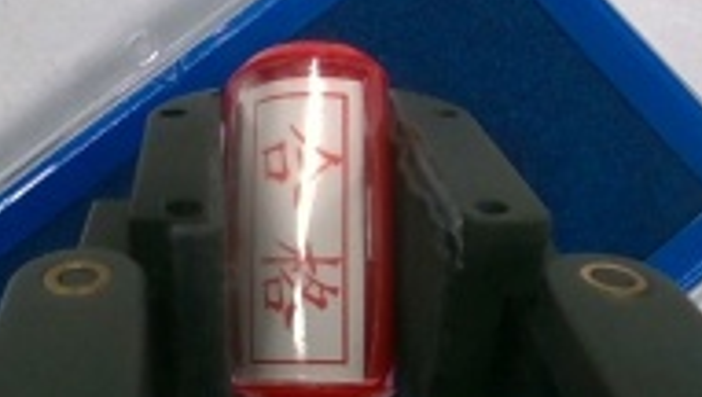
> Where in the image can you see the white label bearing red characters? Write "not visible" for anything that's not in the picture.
(x=306, y=237)
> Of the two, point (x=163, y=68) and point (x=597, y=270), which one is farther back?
Between point (x=163, y=68) and point (x=597, y=270), the object deeper in the scene is point (x=163, y=68).
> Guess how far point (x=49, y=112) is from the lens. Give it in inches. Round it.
The distance from the camera to point (x=49, y=112) is 6 inches.
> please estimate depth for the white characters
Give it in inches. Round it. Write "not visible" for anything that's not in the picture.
not visible
